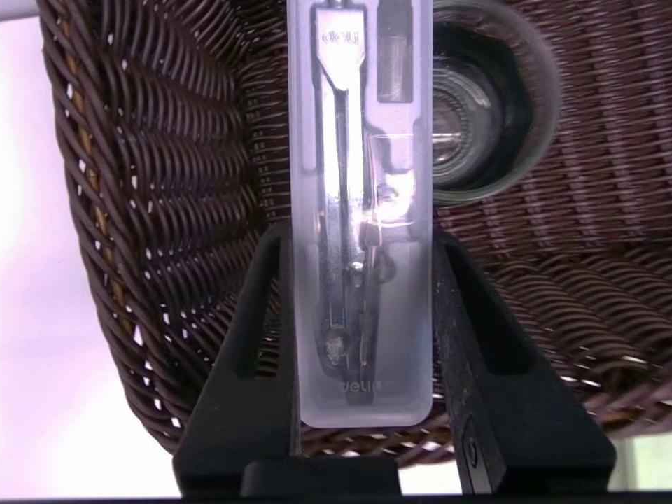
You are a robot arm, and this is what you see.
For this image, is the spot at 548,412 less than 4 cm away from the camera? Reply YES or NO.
NO
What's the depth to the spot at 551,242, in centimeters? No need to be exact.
22 cm
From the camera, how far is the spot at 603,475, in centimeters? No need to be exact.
8 cm
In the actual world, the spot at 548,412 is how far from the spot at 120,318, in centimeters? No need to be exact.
12 cm
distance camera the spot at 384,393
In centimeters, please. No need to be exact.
15 cm
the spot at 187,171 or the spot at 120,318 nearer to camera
The spot at 120,318
